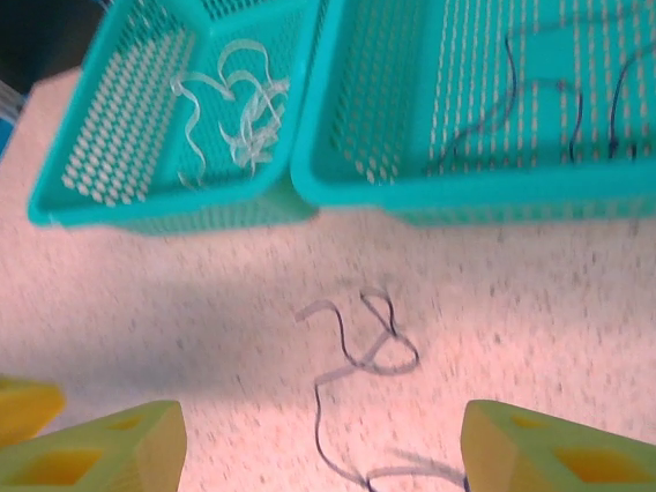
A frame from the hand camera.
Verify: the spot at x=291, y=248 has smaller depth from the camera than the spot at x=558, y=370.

no

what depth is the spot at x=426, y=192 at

about 0.217 m

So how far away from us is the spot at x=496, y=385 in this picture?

about 0.265 m

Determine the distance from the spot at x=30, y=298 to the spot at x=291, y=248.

about 0.339 m

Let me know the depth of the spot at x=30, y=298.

about 0.499 m

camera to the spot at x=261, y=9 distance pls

about 0.517 m

